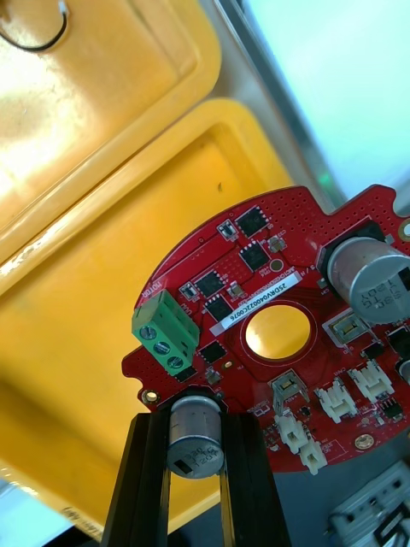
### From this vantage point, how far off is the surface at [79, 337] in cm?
Approx. 32.3 cm

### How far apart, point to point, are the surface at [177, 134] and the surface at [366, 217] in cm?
Approx. 14.7 cm

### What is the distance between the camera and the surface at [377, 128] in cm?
Approx. 28.5 cm

